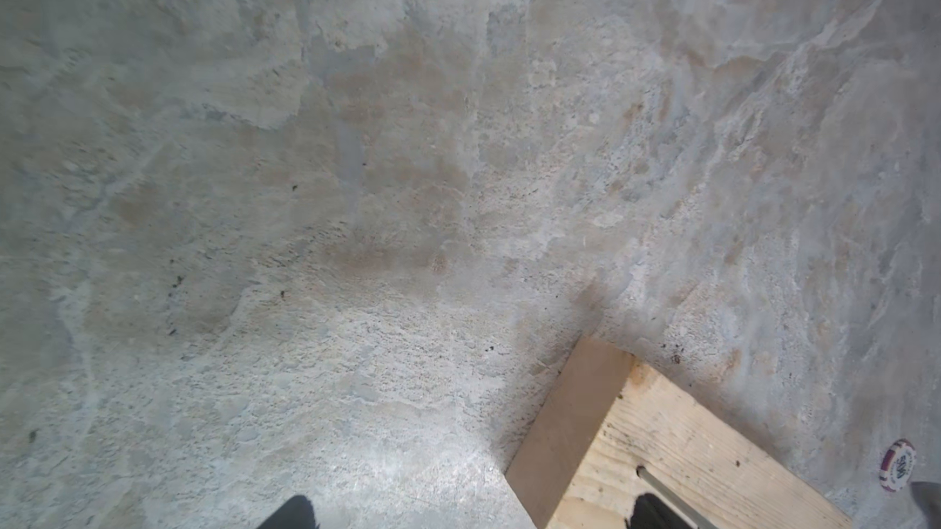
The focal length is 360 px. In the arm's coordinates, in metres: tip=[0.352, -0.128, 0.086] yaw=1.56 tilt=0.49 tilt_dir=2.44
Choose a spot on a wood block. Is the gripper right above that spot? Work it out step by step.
Wood block: at (617, 418)
Spot straight below the gripper: (424, 406)
Offset right in the image ≈ 0.071 m
Offset up in the image ≈ 0.000 m
Image right, in the arm's axes = (cos(yaw), sin(yaw)) = (cos(1.56), sin(1.56)) = (0.011, 1.000)
Image up, in the arm's axes = (-sin(yaw), cos(yaw)) = (-1.000, 0.011)
Move = offset right × image right + offset up × image up = 0.071 × (0.011, 1.000) + 0.000 × (-1.000, 0.011) = (0.001, 0.071) m
Target = tip + move = (0.352, -0.128) + (0.001, 0.071) = (0.353, -0.057) m
Length of the move = √(0.001² + 0.071²) = 0.071 m
Lined up (within 0.02 m)? 0.071 ≥ 0.02, so no
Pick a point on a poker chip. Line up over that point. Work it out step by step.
Poker chip: at (898, 463)
Spot straight below the gripper: (424, 406)
Offset right in the image ≈ 0.378 m
Offset up in the image ≈ -0.090 m
Image right, in the arm's axes = (cos(yaw), sin(yaw)) = (cos(1.56), sin(1.56)) = (0.011, 1.000)
Image up, in the arm's axes = (-sin(yaw), cos(yaw)) = (-1.000, 0.011)
Move = offset right × image right + offset up × image up = 0.378 × (0.011, 1.000) + (-0.090) × (-1.000, 0.011) = (0.094, 0.377) m
Target = tip + move = (0.352, -0.128) + (0.094, 0.377) = (0.446, 0.249) m
Length of the move = √(0.094² + 0.377²) = 0.389 m
Lined up already (within 0.02 m)? 0.389 ≥ 0.02, so no
